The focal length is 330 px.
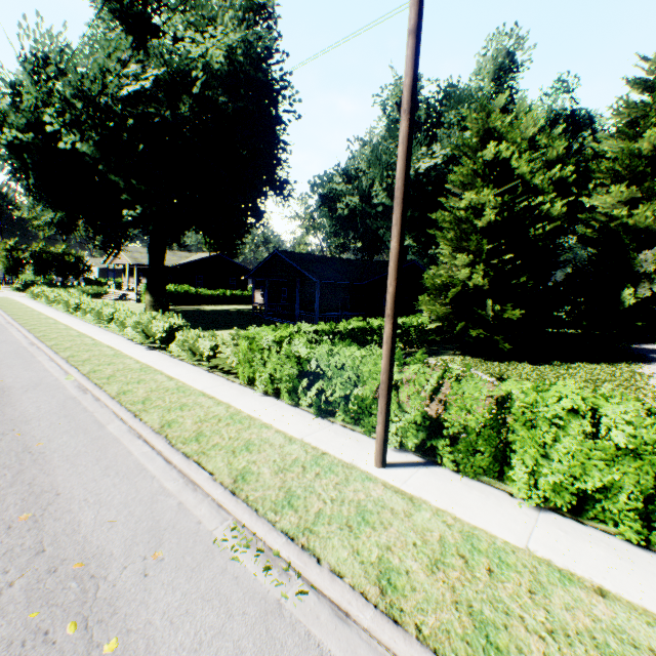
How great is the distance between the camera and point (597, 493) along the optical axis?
438 centimetres

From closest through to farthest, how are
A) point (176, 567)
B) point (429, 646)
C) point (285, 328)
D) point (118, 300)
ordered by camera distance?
point (429, 646) → point (176, 567) → point (285, 328) → point (118, 300)

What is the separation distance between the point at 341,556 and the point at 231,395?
5.94 meters

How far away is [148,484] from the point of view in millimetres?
5121

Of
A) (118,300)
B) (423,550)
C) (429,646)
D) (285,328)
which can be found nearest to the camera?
(429,646)

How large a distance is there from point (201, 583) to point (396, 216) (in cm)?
539

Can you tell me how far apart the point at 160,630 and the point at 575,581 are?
14.2ft

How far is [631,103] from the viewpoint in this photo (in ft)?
89.1

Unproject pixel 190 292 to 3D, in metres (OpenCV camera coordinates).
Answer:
(-16.17, -4.15, 38.47)

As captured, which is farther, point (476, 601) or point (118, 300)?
point (118, 300)

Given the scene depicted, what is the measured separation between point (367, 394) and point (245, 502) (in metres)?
3.14

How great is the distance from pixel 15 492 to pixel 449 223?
17.1 metres

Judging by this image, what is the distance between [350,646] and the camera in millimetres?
2977

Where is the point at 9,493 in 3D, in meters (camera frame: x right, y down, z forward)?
(-4.58, 2.38, 4.72)

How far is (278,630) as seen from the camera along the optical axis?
3.07m

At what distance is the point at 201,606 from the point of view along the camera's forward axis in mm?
3260

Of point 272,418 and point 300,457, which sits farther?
point 272,418

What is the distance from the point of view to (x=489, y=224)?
1530cm

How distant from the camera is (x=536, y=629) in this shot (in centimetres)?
310

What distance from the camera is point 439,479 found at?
551 cm

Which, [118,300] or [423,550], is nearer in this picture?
[423,550]

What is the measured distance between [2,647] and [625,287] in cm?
3685

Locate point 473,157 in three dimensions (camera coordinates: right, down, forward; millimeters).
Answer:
(6916, -8138, 15641)
